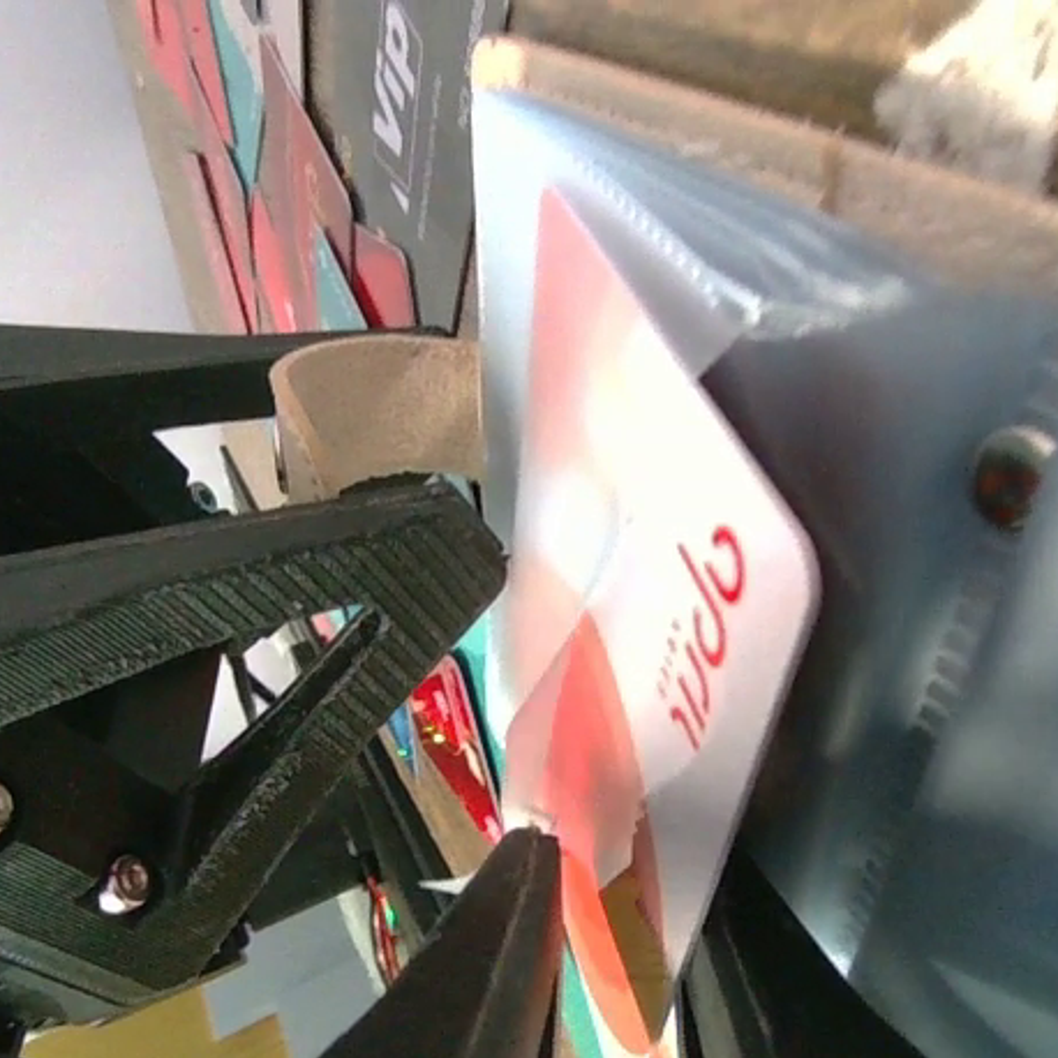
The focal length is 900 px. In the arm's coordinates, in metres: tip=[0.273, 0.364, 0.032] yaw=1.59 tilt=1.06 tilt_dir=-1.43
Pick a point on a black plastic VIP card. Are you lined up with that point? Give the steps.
Black plastic VIP card: at (389, 58)
Going straight down, the gripper lands at: (618, 879)
Gap right in the image ≈ -0.093 m
Gap up in the image ≈ 0.074 m
Image right, in the arm's axes = (cos(yaw), sin(yaw)) = (cos(1.59), sin(1.59)) = (-0.019, 1.000)
Image up, in the arm's axes = (-sin(yaw), cos(yaw)) = (-1.000, -0.019)
Move = gap right × image right + gap up × image up = -0.093 × (-0.019, 1.000) + 0.074 × (-1.000, -0.019) = (-0.072, -0.094) m
New position = tip + move = (0.273, 0.364) + (-0.072, -0.094) = (0.201, 0.270) m
Length of the move = √((-0.072)² + (-0.094)²) = 0.118 m
Lined up (within 0.02 m)? 0.118 ≥ 0.02, so no
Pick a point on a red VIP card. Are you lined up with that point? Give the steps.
Red VIP card: at (446, 721)
Going straight down, the gripper lands at: (618, 879)
Gap right in the image ≈ -0.107 m
Gap up in the image ≈ -0.066 m, after correcting for the viewing angle (in raw pixels, the point is above the landing spot)
Image right, in the arm's axes = (cos(yaw), sin(yaw)) = (cos(1.59), sin(1.59)) = (-0.019, 1.000)
Image up, in the arm's axes = (-sin(yaw), cos(yaw)) = (-1.000, -0.019)
Move = gap right × image right + gap up × image up = -0.107 × (-0.019, 1.000) + (-0.066) × (-1.000, -0.019) = (0.068, -0.106) m
New position = tip + move = (0.273, 0.364) + (0.068, -0.106) = (0.341, 0.258) m
Length of the move = √(0.068² + (-0.106)²) = 0.126 m
Lined up (within 0.02 m)? 0.126 ≥ 0.02, so no
